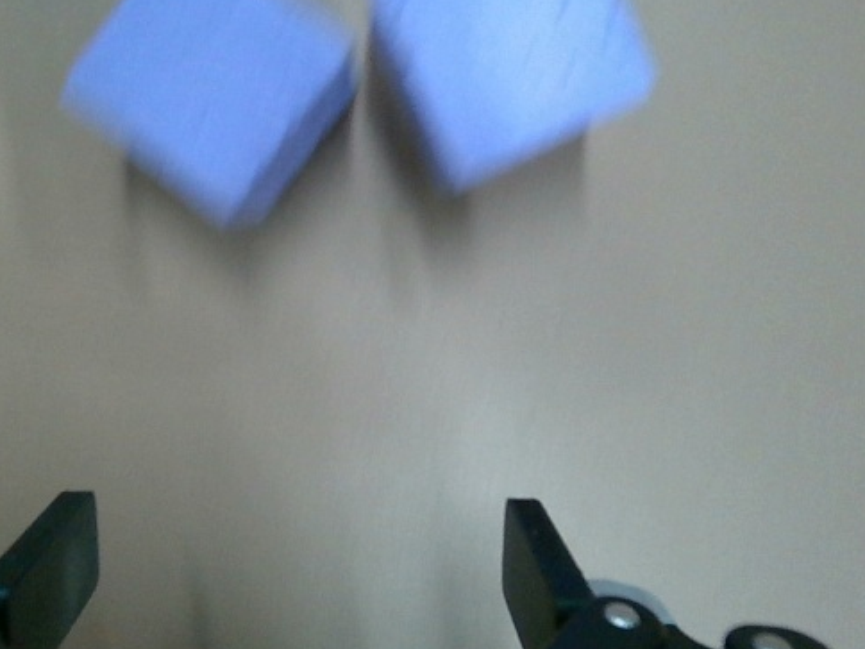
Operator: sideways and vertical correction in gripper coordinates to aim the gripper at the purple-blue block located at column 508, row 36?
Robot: right 54 mm and up 123 mm
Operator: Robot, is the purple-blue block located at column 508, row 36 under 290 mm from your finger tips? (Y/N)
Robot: Y
